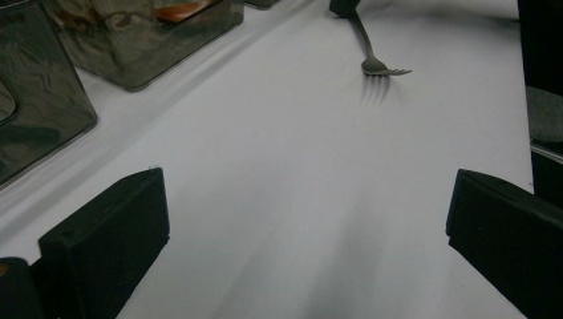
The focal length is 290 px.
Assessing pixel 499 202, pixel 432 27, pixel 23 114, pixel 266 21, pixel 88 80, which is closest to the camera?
pixel 499 202

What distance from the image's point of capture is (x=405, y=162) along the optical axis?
0.621 ft

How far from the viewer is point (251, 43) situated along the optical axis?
0.885ft

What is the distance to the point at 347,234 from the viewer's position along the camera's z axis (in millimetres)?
154

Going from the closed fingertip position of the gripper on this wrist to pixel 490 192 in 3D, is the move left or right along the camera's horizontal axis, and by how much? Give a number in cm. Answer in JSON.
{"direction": "right", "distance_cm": 4.2}

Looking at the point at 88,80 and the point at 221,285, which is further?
the point at 88,80

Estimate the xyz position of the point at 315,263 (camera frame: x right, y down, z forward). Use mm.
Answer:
(17, 51, 143)

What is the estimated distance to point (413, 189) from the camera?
0.578 feet

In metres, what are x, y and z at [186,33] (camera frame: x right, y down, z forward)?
(-0.076, -0.101, 0.230)

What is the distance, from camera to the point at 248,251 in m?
0.144

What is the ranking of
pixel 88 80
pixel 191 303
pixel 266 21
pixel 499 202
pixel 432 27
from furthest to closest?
1. pixel 432 27
2. pixel 266 21
3. pixel 88 80
4. pixel 191 303
5. pixel 499 202

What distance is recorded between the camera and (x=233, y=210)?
15.8 cm

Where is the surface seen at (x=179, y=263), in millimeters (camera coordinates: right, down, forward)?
(-49, 50, 137)

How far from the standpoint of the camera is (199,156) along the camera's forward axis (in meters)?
0.180

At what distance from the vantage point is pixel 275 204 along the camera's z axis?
16.3cm

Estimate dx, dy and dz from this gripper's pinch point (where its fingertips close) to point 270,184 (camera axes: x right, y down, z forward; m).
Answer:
(-0.016, 0.007, 0.058)

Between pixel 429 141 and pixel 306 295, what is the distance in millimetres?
140

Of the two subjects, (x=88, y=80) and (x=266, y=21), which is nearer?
(x=88, y=80)

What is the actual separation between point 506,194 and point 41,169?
0.704ft

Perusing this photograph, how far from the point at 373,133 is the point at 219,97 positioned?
0.116 meters

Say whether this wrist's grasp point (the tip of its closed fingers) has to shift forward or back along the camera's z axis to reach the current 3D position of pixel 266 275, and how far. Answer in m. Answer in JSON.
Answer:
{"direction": "forward", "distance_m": 0.024}

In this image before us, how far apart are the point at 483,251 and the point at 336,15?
309 mm

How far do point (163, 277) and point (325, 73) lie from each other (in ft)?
0.640

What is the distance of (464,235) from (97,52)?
0.768 ft

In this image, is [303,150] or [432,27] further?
[432,27]

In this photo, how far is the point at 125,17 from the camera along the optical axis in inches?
7.08

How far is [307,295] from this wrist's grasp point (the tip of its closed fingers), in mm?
59
